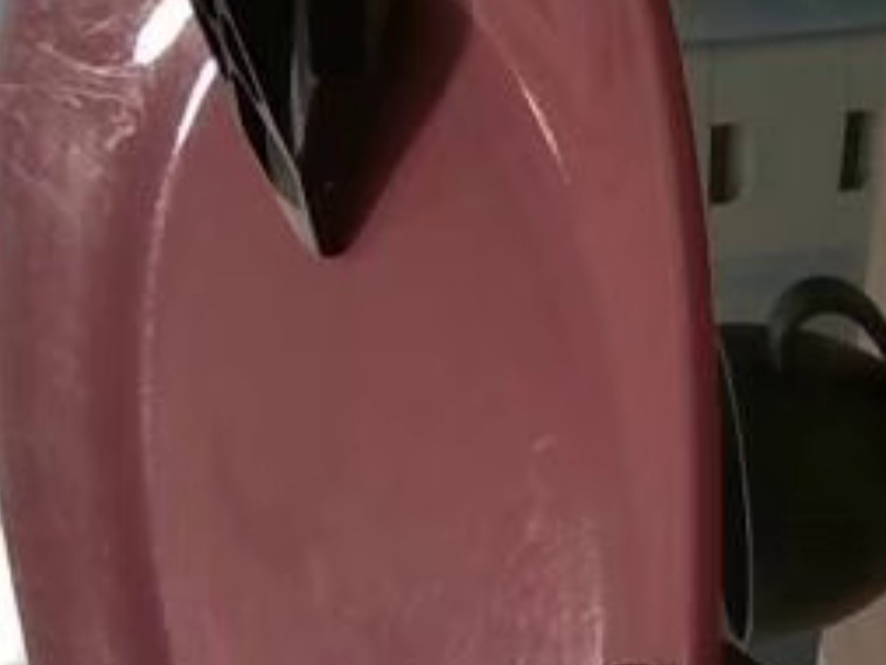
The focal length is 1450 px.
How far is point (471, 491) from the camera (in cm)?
14.3
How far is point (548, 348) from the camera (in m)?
0.13
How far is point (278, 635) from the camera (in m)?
0.19
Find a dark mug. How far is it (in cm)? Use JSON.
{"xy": [838, 446], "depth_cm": 36.6}
